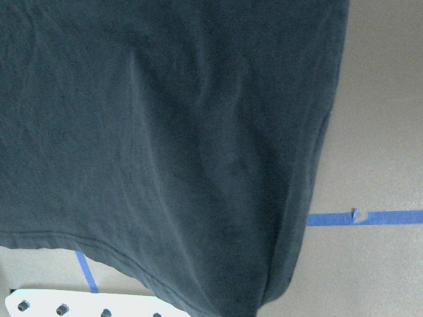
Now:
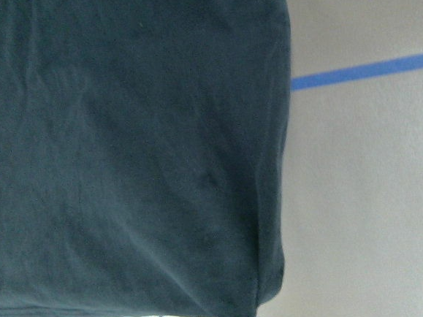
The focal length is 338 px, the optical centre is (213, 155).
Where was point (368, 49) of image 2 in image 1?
out of view
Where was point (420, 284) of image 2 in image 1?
out of view
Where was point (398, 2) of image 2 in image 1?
out of view
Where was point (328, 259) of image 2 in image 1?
out of view
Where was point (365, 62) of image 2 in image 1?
out of view
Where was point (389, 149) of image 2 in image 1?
out of view
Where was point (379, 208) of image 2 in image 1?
out of view
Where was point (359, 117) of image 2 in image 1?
out of view
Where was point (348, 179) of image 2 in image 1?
out of view
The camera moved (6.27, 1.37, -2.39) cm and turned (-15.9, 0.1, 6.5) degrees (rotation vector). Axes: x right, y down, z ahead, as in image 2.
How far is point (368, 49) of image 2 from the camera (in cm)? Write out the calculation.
Match in image 1: out of view, so can't triangulate
Estimated depth ≈ 22.0 cm
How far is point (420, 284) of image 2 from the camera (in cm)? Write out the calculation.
Match in image 1: out of view, so can't triangulate
Estimated depth ≈ 33.6 cm
